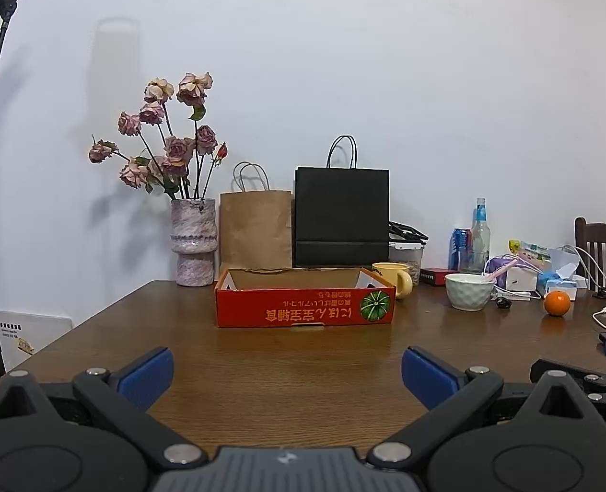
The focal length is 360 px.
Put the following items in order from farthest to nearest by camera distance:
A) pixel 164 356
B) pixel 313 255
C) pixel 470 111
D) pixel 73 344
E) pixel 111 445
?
pixel 470 111 → pixel 313 255 → pixel 73 344 → pixel 164 356 → pixel 111 445

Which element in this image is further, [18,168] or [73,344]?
[18,168]

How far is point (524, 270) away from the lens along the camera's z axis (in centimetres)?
80.2

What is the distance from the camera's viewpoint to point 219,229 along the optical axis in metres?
1.022

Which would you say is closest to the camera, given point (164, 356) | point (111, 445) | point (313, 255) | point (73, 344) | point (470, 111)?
point (111, 445)

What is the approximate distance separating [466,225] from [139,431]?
1.171 m

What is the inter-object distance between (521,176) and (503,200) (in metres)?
0.122

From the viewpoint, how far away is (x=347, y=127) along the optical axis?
1034 mm

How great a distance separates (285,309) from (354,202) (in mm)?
433

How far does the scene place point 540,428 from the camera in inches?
2.22

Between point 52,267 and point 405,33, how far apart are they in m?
1.446

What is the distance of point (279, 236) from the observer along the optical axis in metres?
0.984

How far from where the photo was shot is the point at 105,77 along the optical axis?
97.8cm

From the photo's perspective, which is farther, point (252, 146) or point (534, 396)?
point (252, 146)

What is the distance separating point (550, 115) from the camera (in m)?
1.043

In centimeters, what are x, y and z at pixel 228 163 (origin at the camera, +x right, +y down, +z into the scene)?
(-21.8, -24.8, 102.9)

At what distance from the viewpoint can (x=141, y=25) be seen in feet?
3.167

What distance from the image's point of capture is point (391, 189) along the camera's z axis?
1060mm

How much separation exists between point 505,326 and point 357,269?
1.255 ft

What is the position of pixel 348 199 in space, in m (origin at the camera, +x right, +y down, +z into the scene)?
(0.123, -0.125, 0.950)

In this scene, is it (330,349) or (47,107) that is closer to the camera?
(330,349)

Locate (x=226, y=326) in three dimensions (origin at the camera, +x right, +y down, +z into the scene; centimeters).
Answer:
(-13.6, 14.4, 61.5)

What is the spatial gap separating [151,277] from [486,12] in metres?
1.527
